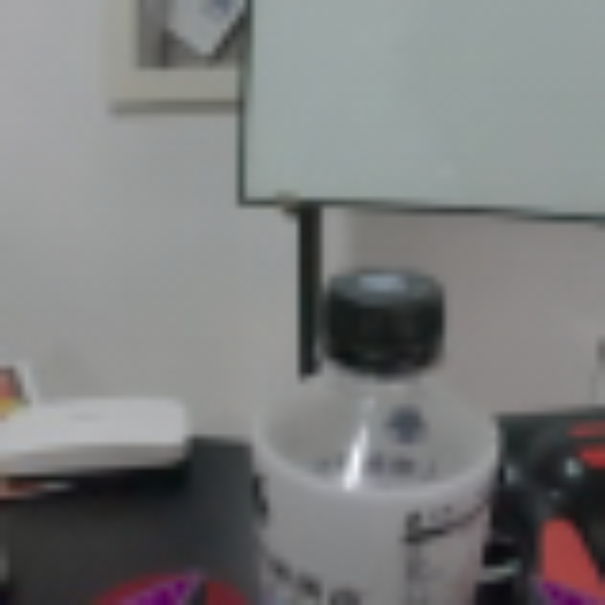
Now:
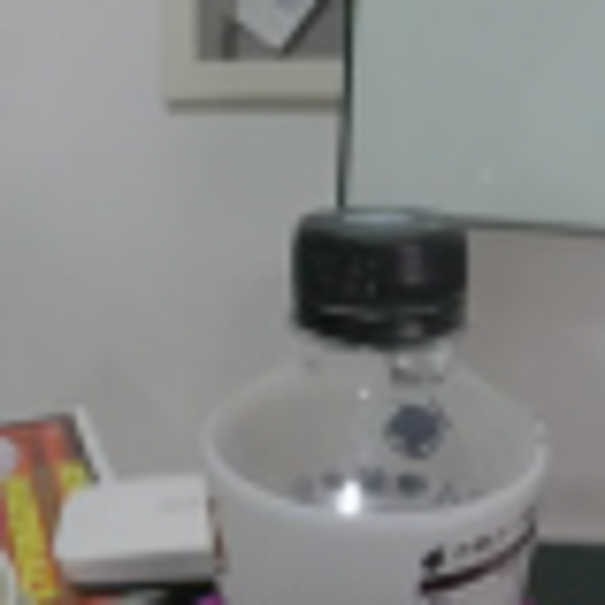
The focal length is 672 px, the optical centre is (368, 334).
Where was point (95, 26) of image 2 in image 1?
[46, 38]
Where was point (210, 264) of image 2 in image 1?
[150, 252]
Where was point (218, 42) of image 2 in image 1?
[155, 51]
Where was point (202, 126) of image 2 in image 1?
[142, 127]
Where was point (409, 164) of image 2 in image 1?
[297, 158]
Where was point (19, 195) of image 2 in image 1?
out of view
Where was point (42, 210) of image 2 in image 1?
out of view
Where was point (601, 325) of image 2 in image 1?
[508, 302]
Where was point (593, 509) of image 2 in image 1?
hidden
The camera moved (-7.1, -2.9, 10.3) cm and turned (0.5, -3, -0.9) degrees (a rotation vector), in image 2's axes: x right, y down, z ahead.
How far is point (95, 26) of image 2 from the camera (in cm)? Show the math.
Match in image 1: (46, 38)
Lens distortion: too large to triangulate
Estimated depth ≈ 98.4 cm
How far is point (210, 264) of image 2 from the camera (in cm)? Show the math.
Match in image 1: (150, 252)
Lens distortion: too large to triangulate
Estimated depth ≈ 110.3 cm
